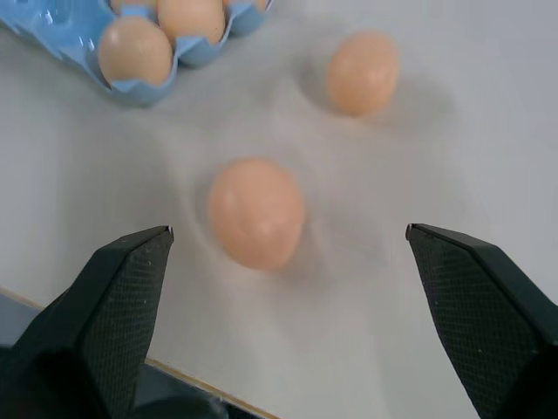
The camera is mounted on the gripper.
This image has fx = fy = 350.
Q: Is the egg at (x=255, y=213) nearer to the camera than the surface at (x=58, y=49), or the other way round?
A: Should be the egg at (x=255, y=213).
Q: What depth would a depth sensor at the camera report for the surface at (x=136, y=109)?
A: The camera is 0.209 metres from the surface at (x=136, y=109).
Q: Report the depth value at the surface at (x=219, y=320).
A: It's 0.137 metres away.
Q: How much extra distance from the camera does the surface at (x=199, y=22) have compared with the surface at (x=290, y=261)?
A: Looks like 0.050 metres.
Q: What depth would a depth sensor at the camera report for the surface at (x=146, y=85)?
A: About 0.182 metres from the camera.
Q: What distance separates the surface at (x=444, y=333) from the camera?
A: It's 0.081 metres away.
Q: Q: distance between the surface at (x=58, y=49) and the egg at (x=255, y=213)?
A: Close to 0.170 metres.
Q: For the log: distance between the surface at (x=136, y=109) and the surface at (x=290, y=261)?
A: It's about 0.138 metres.
